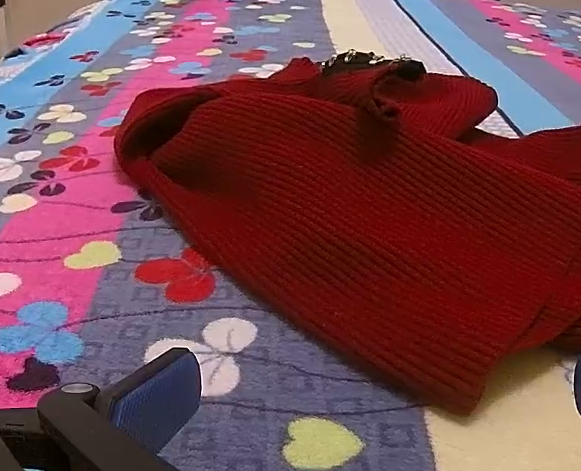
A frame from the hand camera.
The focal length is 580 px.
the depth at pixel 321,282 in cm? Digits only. 36.5
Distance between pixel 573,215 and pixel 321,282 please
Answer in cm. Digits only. 17.7
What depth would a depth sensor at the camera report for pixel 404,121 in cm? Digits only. 40.1
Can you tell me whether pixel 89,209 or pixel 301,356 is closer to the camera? pixel 301,356
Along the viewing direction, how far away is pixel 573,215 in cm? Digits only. 35.9
